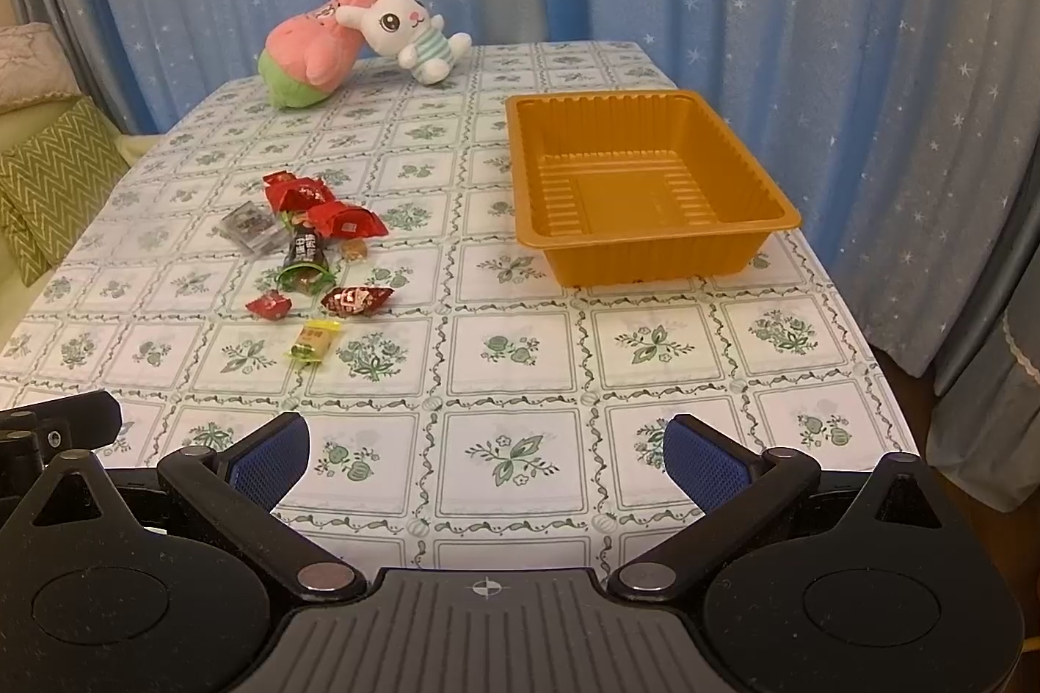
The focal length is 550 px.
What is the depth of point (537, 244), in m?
0.36
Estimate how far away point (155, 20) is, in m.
1.15
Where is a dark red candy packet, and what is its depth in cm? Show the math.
Location: (354, 300)
Edges: (321, 300), (386, 300)
Apparent size = 386 - 321 = 65 px
Real size ≈ 5.1 cm
Distance = focal length · real size / apparent size = 550 · 5.1 / 65 = 43.2 cm
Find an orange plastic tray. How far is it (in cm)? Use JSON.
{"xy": [632, 184], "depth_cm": 52.4}
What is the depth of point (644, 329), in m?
0.38
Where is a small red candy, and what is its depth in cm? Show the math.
Location: (342, 221)
Edges: (306, 216), (384, 225)
Apparent size = √((384 - 306)² + (225 - 216)²) = 79 px
Real size ≈ 7.2 cm
Distance = focal length · real size / apparent size = 550 · 7.2 / 79 = 50.1 cm
